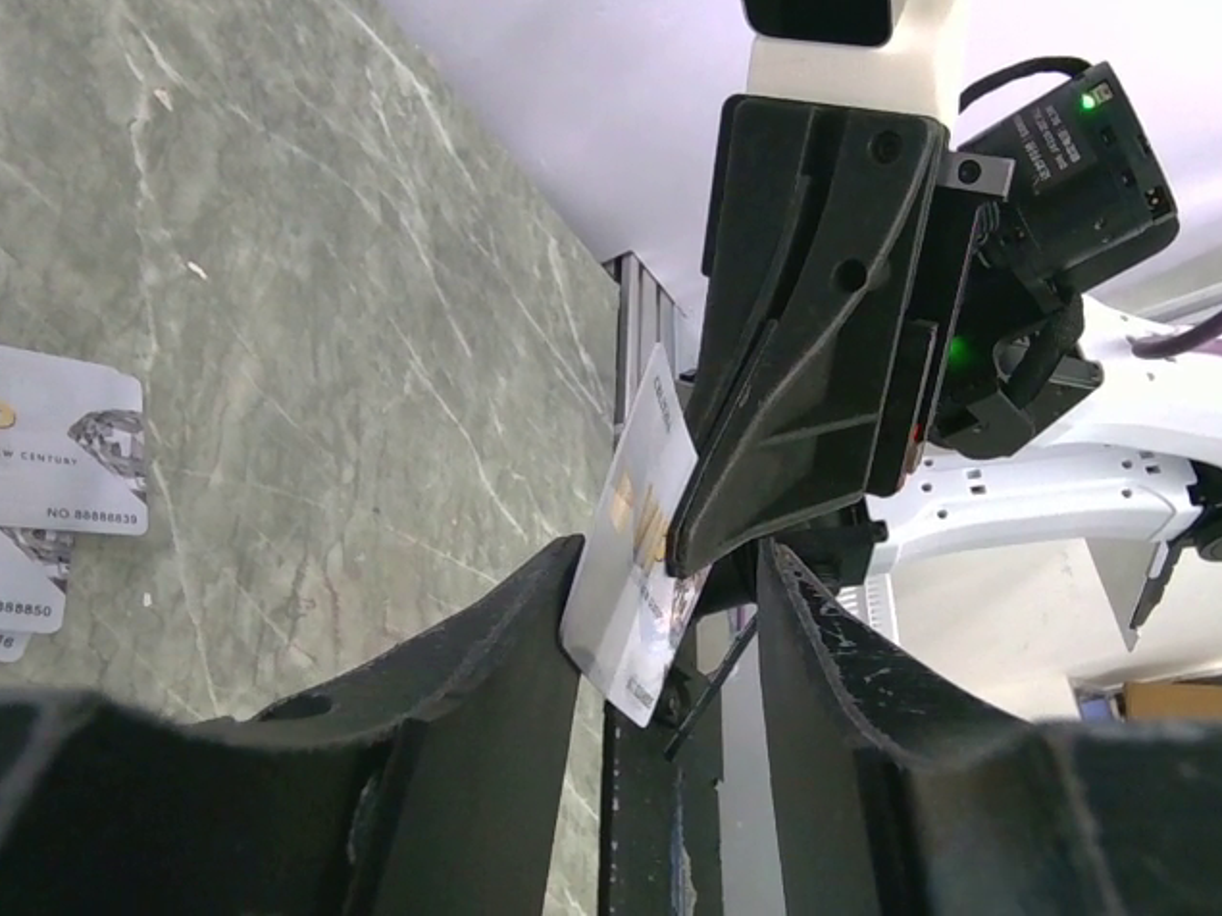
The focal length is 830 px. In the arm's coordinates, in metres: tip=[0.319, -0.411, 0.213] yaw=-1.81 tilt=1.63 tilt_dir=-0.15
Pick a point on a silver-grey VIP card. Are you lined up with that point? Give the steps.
Silver-grey VIP card: pixel (18, 424)
Going straight down, the gripper lands at: (60, 785)
Offset right in the image ≈ -0.063 m
Offset up in the image ≈ 0.077 m
Image right, in the arm's axes = (cos(yaw), sin(yaw)) = (cos(-1.81), sin(-1.81)) = (-0.237, -0.972)
Image up, in the arm's axes = (-sin(yaw), cos(yaw)) = (0.972, -0.237)
Move = offset right × image right + offset up × image up = -0.063 × (-0.237, -0.972) + 0.077 × (0.972, -0.237) = (0.090, 0.043) m
New position = tip + move = (0.319, -0.411) + (0.090, 0.043) = (0.409, -0.368) m
Distance to move = √(0.090² + 0.043²) = 0.100 m
Lined up (within 0.02 m)? 0.100 ≥ 0.02, so no
